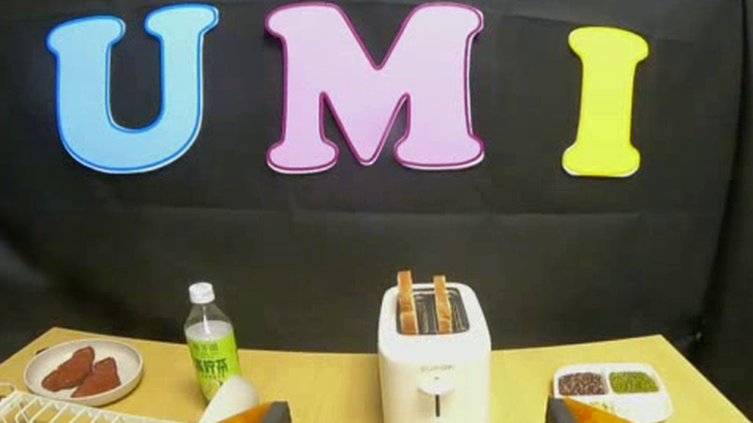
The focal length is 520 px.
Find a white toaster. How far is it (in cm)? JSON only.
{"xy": [433, 362], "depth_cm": 50.6}
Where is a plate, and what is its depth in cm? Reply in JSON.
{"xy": [60, 349], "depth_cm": 65.5}
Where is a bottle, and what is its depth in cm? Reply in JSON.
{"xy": [207, 325], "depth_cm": 55.7}
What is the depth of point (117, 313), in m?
0.827
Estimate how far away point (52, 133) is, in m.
0.724
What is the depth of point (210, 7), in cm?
74.0
